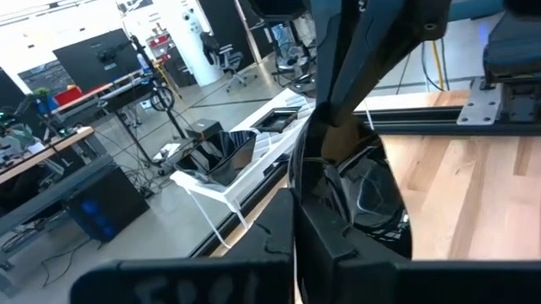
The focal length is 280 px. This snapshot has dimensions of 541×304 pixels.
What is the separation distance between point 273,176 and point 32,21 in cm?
506.1

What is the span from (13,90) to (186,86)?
8.734 ft

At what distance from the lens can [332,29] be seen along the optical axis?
0.437ft

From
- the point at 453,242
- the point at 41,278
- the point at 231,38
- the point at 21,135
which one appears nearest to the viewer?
the point at 453,242

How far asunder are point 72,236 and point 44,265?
0.344 metres

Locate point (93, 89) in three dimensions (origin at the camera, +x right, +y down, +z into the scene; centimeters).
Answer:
(-187.2, -65.6, 294.2)

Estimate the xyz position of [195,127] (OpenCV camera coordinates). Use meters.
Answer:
(-0.954, -0.320, 3.587)

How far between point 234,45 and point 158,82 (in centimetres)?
218.9

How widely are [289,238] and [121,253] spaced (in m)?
2.554

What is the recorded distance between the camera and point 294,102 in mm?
478

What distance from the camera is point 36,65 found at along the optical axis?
392.6 centimetres

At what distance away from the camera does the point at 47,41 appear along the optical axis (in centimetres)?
400.0

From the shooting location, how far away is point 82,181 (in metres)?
2.464

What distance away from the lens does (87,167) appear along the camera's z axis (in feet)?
8.233

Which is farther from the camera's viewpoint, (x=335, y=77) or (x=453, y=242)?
(x=453, y=242)

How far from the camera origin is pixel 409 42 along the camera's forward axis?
14.5 centimetres

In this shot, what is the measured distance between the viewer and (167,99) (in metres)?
3.207

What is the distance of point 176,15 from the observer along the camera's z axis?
16.145 feet

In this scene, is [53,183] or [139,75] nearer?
[53,183]

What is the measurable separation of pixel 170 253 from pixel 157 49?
4.120m

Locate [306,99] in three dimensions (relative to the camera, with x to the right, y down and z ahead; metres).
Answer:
(0.060, -0.088, 0.467)

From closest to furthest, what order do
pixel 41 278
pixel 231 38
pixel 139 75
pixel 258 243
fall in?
1. pixel 258 243
2. pixel 41 278
3. pixel 139 75
4. pixel 231 38

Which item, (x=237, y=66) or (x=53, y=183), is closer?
(x=53, y=183)
